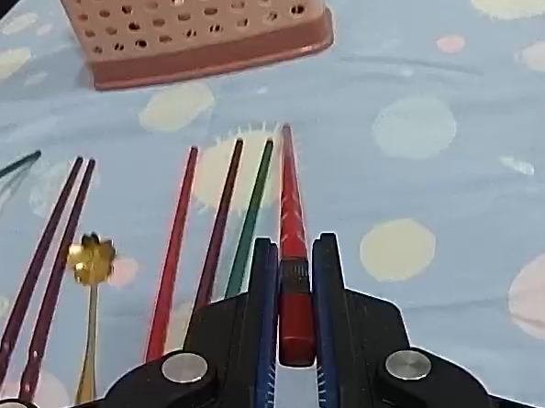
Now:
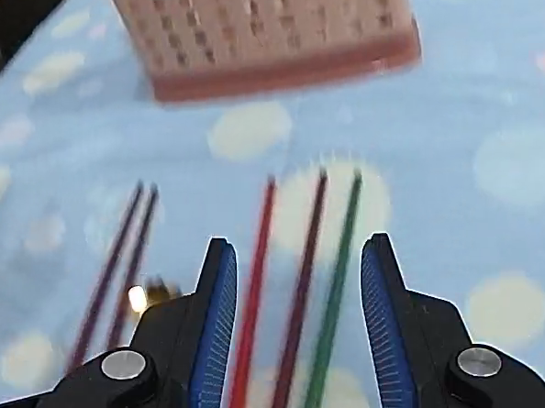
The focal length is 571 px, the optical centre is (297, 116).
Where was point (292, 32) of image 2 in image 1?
[215, 21]
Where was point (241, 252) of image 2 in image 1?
[166, 208]
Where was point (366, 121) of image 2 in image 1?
[280, 96]
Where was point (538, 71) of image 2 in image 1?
[438, 50]
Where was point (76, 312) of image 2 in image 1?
[22, 267]
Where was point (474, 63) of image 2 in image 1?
[380, 45]
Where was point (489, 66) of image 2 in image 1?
[393, 47]
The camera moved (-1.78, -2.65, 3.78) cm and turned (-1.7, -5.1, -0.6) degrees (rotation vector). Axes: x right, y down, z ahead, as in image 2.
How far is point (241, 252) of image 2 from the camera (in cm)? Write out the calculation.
Match in image 1: (166, 208)
Lens distortion: small
With the camera's turn undone = (166, 208) rotated by (1.7, 5.1, 0.6) degrees = (218, 188)
Parallax in y = 188 - 252 = -64 px
Pixels from centre = 188 - 116 = 72 px
Depth = (focal length · move down - pixels from centre · move ahead) / parallax = (571 · (-2.65) - 72 · 3.78) / (-64) = (-1513.15 - 272.16) / (-64) = -1785.31 / (-64) = 27.9 cm
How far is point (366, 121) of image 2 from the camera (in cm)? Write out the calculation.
Match in image 1: (280, 96)
Lens distortion: small
With the camera's turn undone = (280, 96) rotated by (1.7, 5.1, 0.6) degrees = (331, 79)
Parallax in y = 79 - 121 = -42 px
Pixels from centre = 79 - 116 = -37 px
Depth = (focal length · move down - pixels from centre · move ahead) / parallax = (571 · (-2.65) - (-37) · 3.78) / (-42) = (-1513.15 - (-139.86)) / (-42) = -1373.29 / (-42) = 32.7 cm
